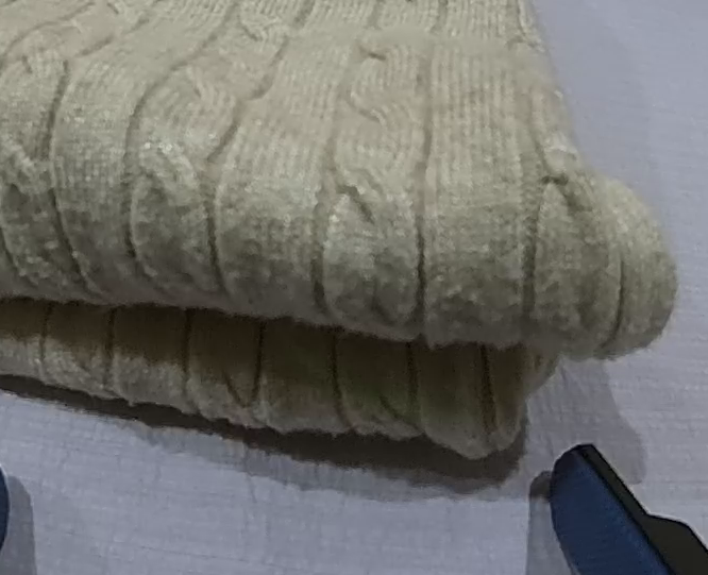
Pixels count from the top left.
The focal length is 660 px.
closer one? pixel (200, 342) / pixel (217, 202)
A: pixel (217, 202) B: pixel (200, 342)

A

closer one? pixel (149, 347) / pixel (402, 246)
A: pixel (402, 246) B: pixel (149, 347)

A

Any idea how far pixel (128, 505) is from pixel (22, 494)?
A: 2.1 cm B: 4.5 cm C: 9.3 cm

A

Measure pixel (200, 342) to pixel (217, 202), straight line.
A: 3.4 cm B: 6.7 cm C: 4.8 cm D: 9.5 cm

A

Determine the distance from pixel (402, 246) to pixel (553, 570).
A: 3.3 cm B: 11.0 cm C: 4.9 cm D: 7.3 cm

D

